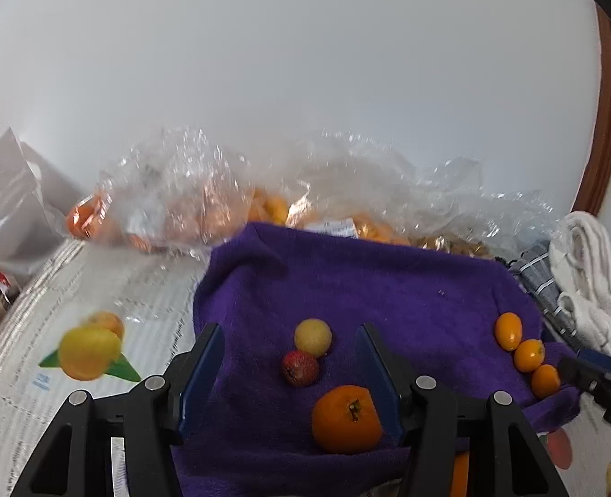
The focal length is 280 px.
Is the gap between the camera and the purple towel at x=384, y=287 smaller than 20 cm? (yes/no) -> No
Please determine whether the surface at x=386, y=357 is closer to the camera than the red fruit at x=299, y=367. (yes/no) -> Yes
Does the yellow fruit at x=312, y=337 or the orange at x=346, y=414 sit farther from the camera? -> The yellow fruit
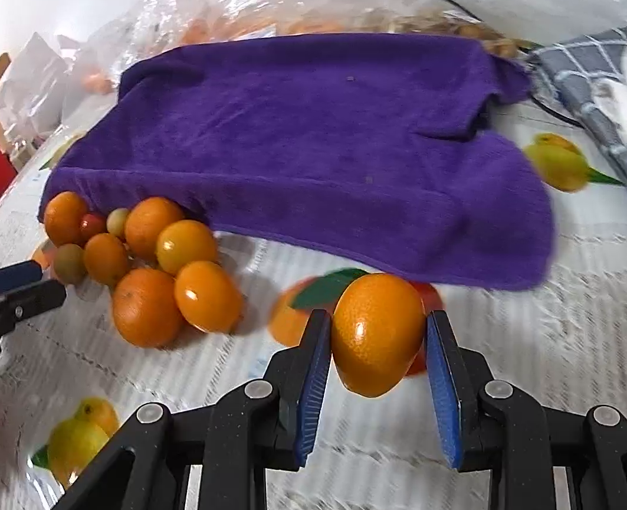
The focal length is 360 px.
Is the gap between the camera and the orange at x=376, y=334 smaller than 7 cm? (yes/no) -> No
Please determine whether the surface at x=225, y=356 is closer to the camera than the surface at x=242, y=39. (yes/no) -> Yes
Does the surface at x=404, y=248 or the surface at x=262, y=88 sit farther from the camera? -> The surface at x=262, y=88
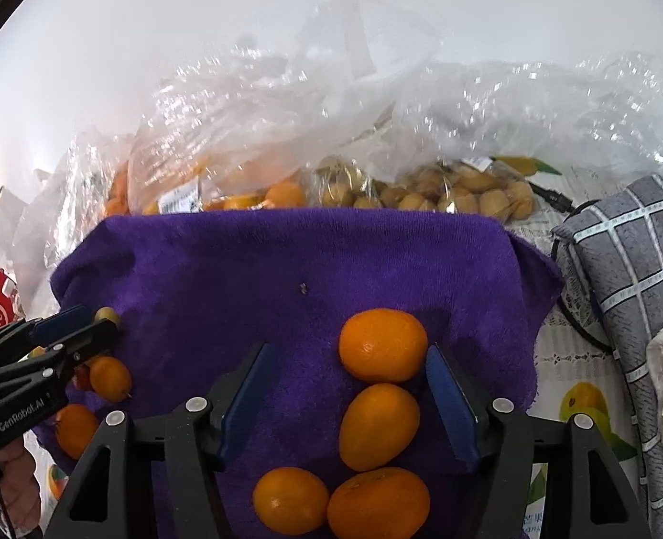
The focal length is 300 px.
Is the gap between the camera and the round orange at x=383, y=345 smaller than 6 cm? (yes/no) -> No
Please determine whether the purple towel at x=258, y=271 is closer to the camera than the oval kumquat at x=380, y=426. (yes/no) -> No
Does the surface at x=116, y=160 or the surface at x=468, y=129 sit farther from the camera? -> The surface at x=116, y=160
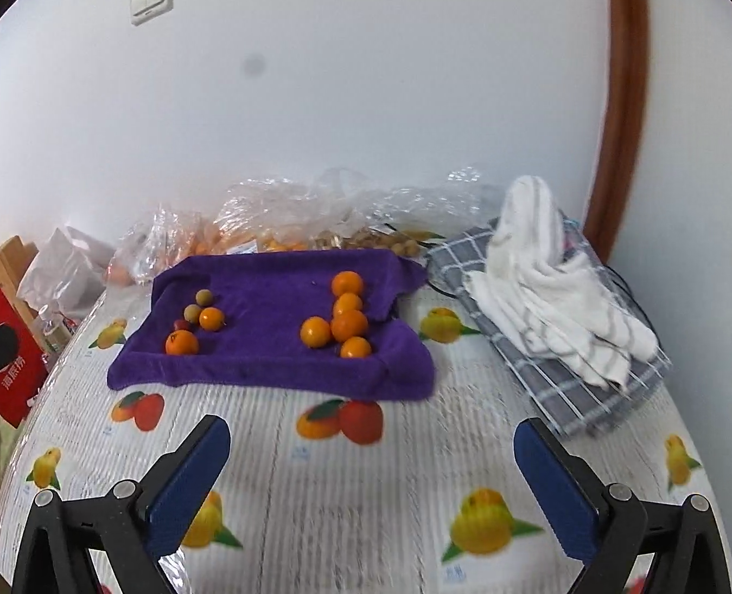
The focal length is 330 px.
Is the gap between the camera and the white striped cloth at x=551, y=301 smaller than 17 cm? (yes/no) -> No
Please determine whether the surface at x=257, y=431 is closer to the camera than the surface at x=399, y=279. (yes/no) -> Yes
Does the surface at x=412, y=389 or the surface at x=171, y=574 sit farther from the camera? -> The surface at x=412, y=389
